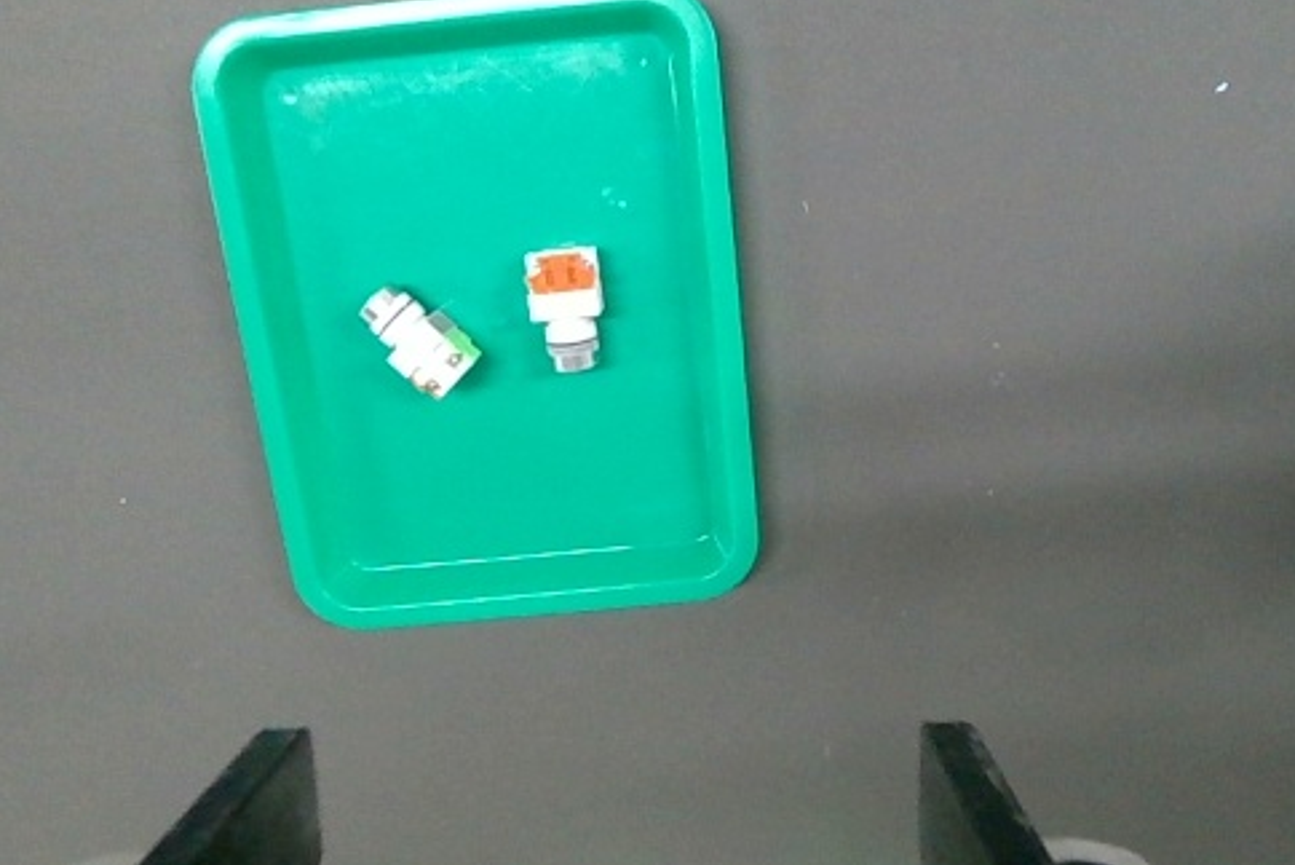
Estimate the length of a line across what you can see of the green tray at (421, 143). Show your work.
True span ≈ 26.4 cm
Edges: (240, 333), (735, 281)
Span in the image = sqrt((735 - 240)^2 + (333 - 281)^2) = 498 px
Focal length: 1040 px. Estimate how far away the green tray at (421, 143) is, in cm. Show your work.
Depth = focal length * true span / span in the image = 1040 * 26.4 / 498 = 55.1 cm
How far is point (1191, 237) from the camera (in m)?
0.563
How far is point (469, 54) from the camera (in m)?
0.537
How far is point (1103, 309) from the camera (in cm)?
57.2
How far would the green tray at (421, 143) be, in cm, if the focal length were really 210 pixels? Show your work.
Depth = focal length * true span / span in the image = 210 * 26.4 / 498 = 11.1 cm
